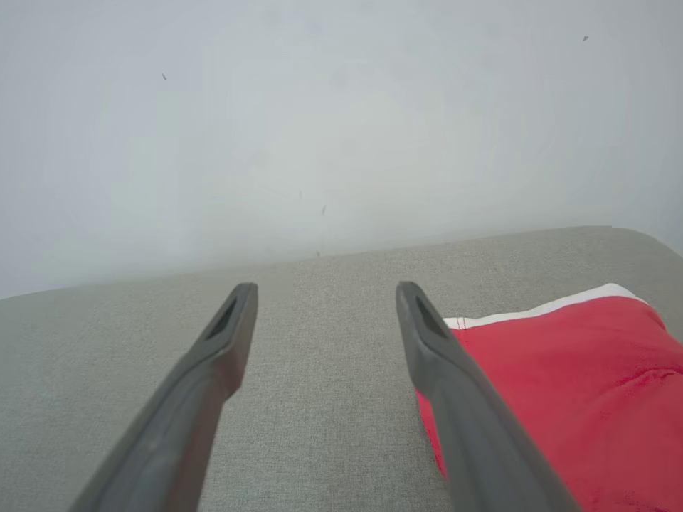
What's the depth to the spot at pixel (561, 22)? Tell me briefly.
Looks like 413 mm.
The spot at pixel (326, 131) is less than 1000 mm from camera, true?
Yes
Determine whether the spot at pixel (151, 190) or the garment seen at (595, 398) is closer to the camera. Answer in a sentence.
The garment seen at (595, 398) is the nearer one.
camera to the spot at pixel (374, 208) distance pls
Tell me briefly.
Somewhere near 581 mm.
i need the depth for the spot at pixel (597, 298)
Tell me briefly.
Roughly 239 mm.
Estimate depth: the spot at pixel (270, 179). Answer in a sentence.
The depth is 557 mm.
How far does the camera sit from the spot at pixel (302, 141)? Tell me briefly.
Looks like 518 mm.
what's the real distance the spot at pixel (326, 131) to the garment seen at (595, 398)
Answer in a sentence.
That's roughly 436 mm.
